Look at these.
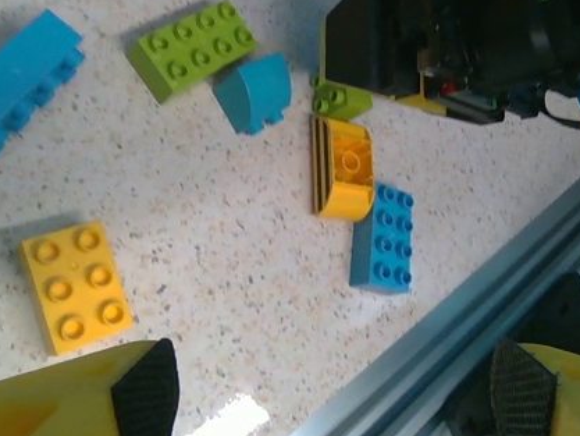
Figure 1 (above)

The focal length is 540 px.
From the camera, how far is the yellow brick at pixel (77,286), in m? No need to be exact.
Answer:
0.22
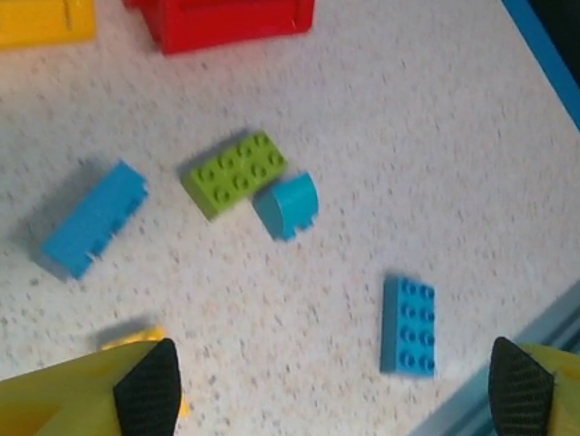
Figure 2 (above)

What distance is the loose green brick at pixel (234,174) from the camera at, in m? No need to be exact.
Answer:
0.34
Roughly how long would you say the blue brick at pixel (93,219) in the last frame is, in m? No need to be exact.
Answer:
0.06
